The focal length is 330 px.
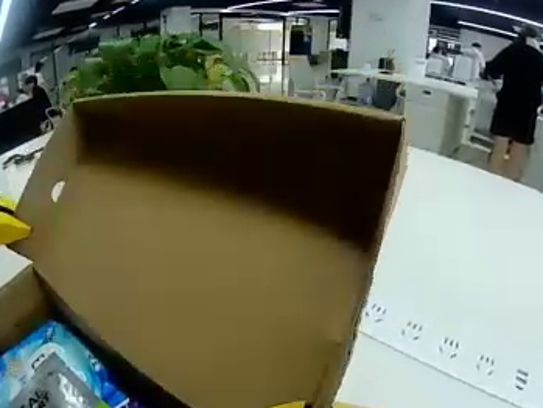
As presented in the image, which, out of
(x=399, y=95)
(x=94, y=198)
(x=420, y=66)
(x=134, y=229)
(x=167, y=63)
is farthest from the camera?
(x=399, y=95)

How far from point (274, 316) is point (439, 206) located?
0.46m

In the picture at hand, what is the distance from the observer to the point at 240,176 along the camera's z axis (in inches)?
7.62

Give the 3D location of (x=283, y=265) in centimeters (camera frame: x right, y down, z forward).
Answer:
(0.6, 3.1, 16.5)

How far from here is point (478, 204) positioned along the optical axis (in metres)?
0.52

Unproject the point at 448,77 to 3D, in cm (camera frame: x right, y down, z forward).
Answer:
(266.5, -212.2, 436.0)

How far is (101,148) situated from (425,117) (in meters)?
2.90

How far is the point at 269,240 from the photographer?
0.568ft

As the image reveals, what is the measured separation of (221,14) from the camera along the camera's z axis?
5533 mm

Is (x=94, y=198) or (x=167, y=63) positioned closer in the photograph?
(x=94, y=198)

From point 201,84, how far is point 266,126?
0.38m

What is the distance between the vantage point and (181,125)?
0.681 ft

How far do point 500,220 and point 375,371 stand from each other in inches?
15.71

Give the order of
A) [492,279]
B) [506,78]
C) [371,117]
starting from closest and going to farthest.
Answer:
[371,117], [492,279], [506,78]

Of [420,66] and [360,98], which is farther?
[360,98]

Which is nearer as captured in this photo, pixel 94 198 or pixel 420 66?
pixel 94 198

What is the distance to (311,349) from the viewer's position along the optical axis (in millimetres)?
142

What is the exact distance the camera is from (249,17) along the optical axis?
554.3 cm

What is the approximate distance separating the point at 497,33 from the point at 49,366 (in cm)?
702.8

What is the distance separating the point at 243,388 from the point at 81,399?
0.372 feet

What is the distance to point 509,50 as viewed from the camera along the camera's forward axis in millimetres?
1753

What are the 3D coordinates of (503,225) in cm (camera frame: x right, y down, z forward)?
(38.8, 2.1, 45.4)

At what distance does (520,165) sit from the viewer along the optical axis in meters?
1.96
